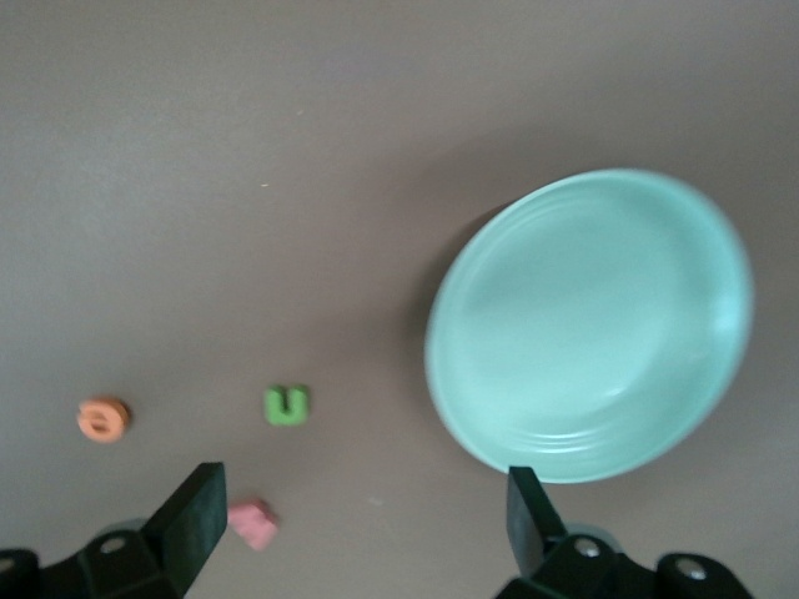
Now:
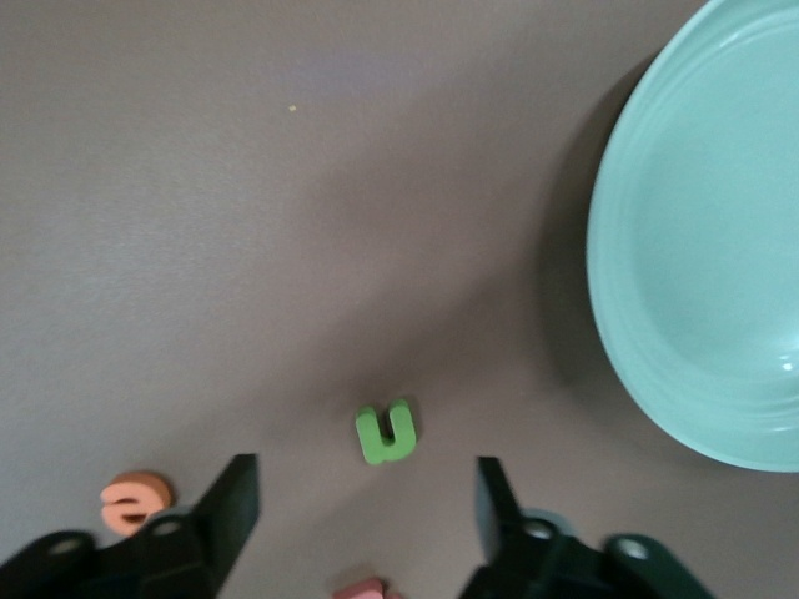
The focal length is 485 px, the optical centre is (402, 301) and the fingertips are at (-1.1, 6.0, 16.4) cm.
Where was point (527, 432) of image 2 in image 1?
[382, 424]
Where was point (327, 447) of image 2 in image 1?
[243, 406]
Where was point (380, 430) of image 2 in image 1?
[280, 403]
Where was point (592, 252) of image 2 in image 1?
[431, 329]
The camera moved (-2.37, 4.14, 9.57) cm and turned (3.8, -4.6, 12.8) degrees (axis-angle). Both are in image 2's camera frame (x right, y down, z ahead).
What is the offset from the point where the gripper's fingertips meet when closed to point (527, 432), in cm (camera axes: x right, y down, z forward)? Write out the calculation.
In image 1: (382, 424)
Lens distortion: small
With the camera's turn undone = (382, 424) rotated by (-3.8, 4.6, -12.8) degrees = (453, 456)
Parallax in x = 453 − 527 = -74 px
Pixels from centre = 453 − 402 = 51 px
Depth = (focal length × move right − pixels from centre × move ahead) ÷ parallax = (485 × (-2.37) − 51 × 9.57) ÷ (-74) = (-1149.45 − 488.07) ÷ (-74) = -1637.52 ÷ (-74) = 22.1 cm
Right of the camera = (x − centre x) × depth ÷ focal length = (527 − 402) × 22.1 ÷ 485 = 5.7 cm
Down from the camera = (y − centre y) × depth ÷ focal length = (432 − 301) × 22.1 ÷ 485 = 6.0 cm
Offset = (right, down, depth) − fingertips = (5.7, 6.0, 22.1) − (-1.1, 6.0, 16.4) = (6.8, 0.0, 5.7) cm
Between the fingers? no
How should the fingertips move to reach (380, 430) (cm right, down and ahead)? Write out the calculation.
In image 1: (280, 403)
Lens distortion: small
With the camera's turn undone = (280, 403) rotated by (-3.8, 4.6, -12.8) degrees = (348, 456)
Parallax in x = 348 − 380 = -32 px
Pixels from centre = 348 − 402 = -54 px
Depth = (focal length × move right − pixels from centre × move ahead) ÷ parallax = (485 × (-2.37) − (-54) × 9.57) ÷ (-32) = (-1149.45 − (-516.78)) ÷ (-32) = -632.67 ÷ (-32) = 19.8 cm
Right of the camera = (x − centre x) × depth ÷ focal length = (380 − 402) × 19.8 ÷ 485 = -0.9 cm
Down from the camera = (y − centre y) × depth ÷ focal length = (430 − 301) × 19.8 ÷ 485 = 5.3 cm
Offset = (right, down, depth) − fingertips = (-0.9, 5.3, 19.8) − (-1.1, 6.0, 16.4) = (0.2, -0.7, 3.4) cm
Between the fingers? no
